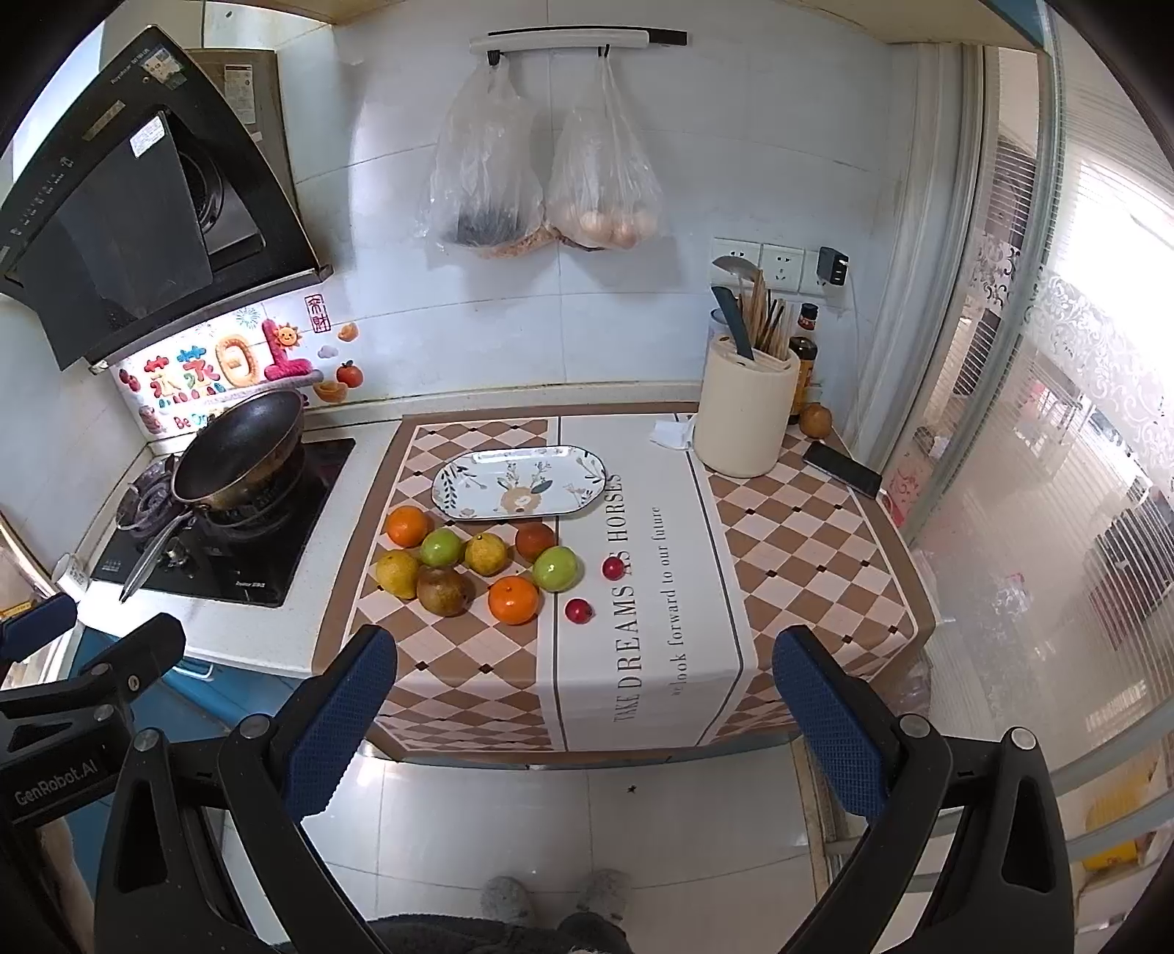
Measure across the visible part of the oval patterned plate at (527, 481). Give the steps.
Real span ≈ 27.2 cm
Edges: (432, 489), (605, 477)
Span in pixels = √((605 - 432)² + (489 - 477)²) = 173 px
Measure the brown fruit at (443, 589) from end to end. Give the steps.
Real span ≈ 6.0 cm
Edges: (443, 568), (443, 616)
Span in pixels = 616 - 568 = 48 px
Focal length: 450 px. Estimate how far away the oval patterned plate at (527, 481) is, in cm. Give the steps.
Distance from the camera = focal length · real span / span in pixels = 450 · 27.2 / 173 = 70.8 cm
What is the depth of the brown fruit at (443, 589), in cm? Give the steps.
Distance from the camera = focal length · real span / span in pixels = 450 · 6.0 / 48 = 56.2 cm
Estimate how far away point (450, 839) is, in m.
0.907
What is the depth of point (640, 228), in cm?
55.8
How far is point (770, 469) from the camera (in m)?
0.723
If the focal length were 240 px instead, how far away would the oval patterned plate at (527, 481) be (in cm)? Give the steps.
Distance from the camera = focal length · real span / span in pixels = 240 · 27.2 / 173 = 37.7 cm
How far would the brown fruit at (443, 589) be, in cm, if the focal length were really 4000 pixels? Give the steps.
Distance from the camera = focal length · real span / span in pixels = 4000 · 6.0 / 48 = 500.0 cm
